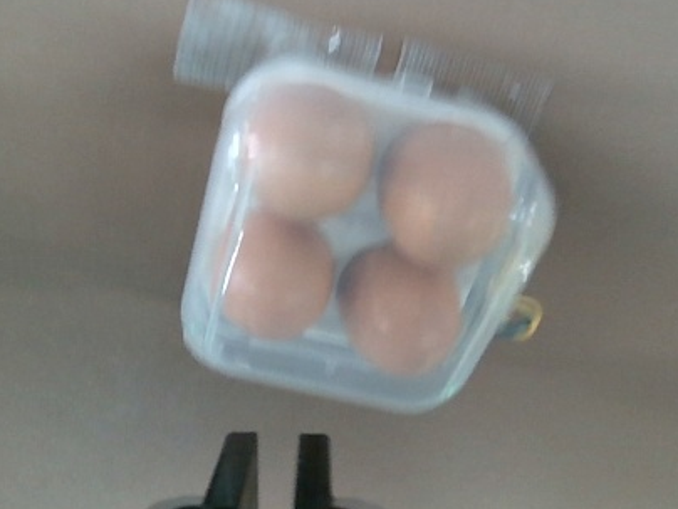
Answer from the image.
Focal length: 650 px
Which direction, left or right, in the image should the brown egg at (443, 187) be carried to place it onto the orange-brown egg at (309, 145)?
Left.
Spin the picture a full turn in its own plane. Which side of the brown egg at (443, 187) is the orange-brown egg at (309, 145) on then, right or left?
Left.
